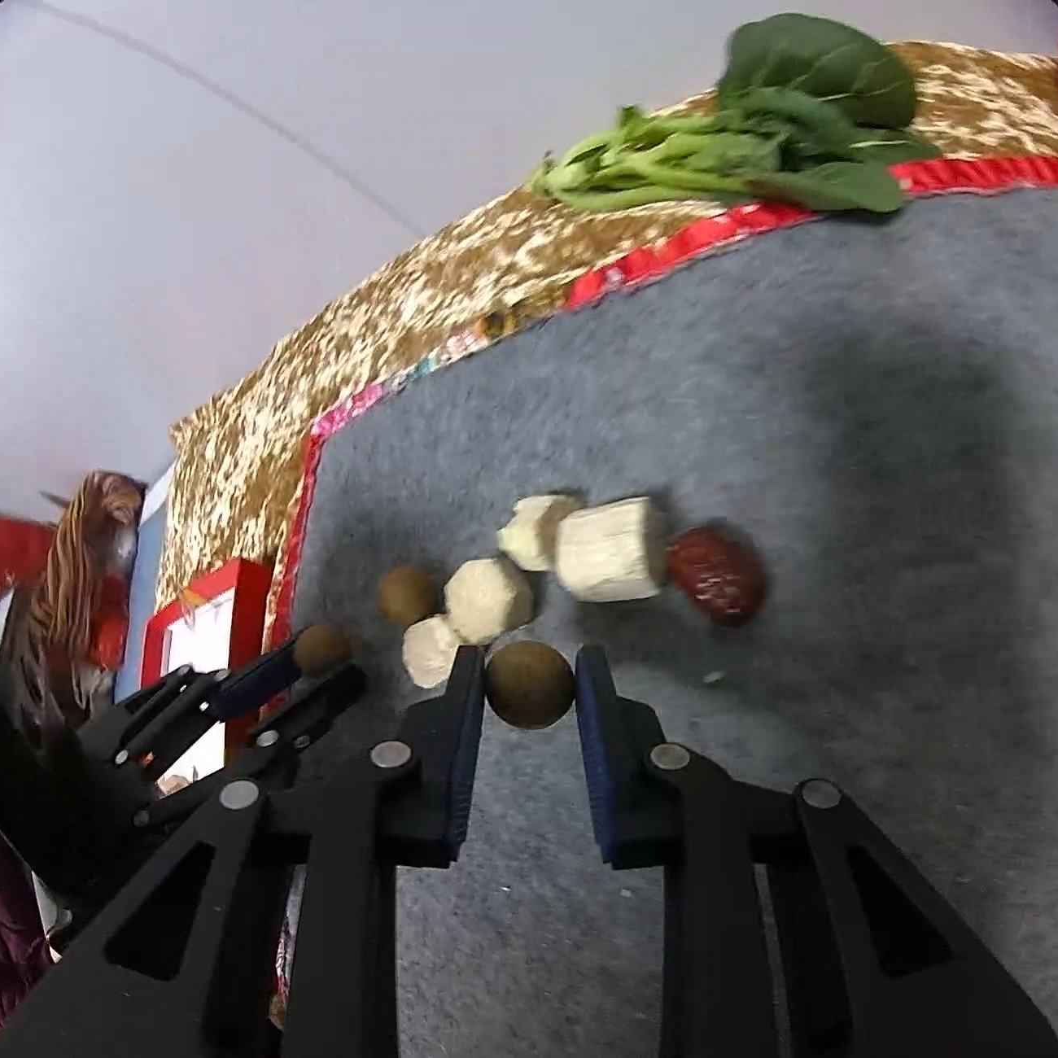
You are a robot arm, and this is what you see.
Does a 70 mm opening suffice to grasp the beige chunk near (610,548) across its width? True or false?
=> true
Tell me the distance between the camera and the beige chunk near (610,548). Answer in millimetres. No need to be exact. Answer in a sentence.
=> Measured from the camera, the beige chunk near (610,548) is 127 mm away.
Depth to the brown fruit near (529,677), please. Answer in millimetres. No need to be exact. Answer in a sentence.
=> The camera sees the brown fruit near (529,677) at a depth of 110 mm.
